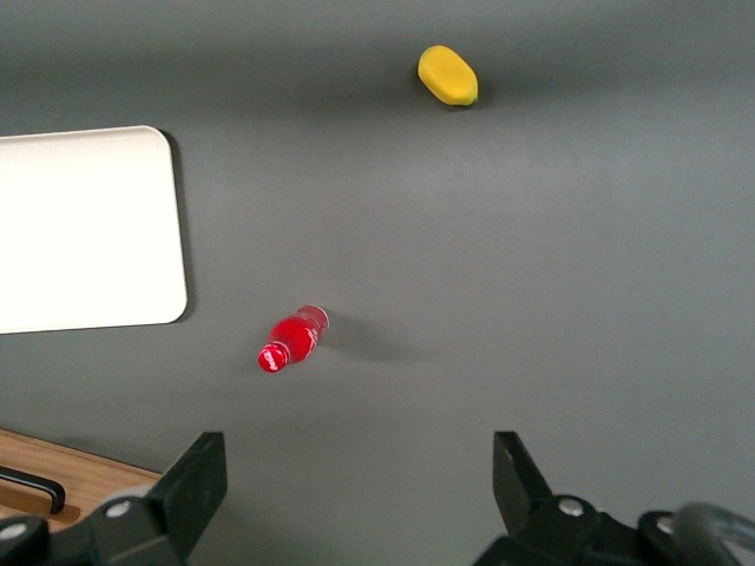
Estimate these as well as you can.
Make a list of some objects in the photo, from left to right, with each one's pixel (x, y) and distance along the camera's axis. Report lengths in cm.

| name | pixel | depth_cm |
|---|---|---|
| red soda bottle | [294, 337] | 49.3 |
| yellow lemon | [445, 73] | 53.8 |

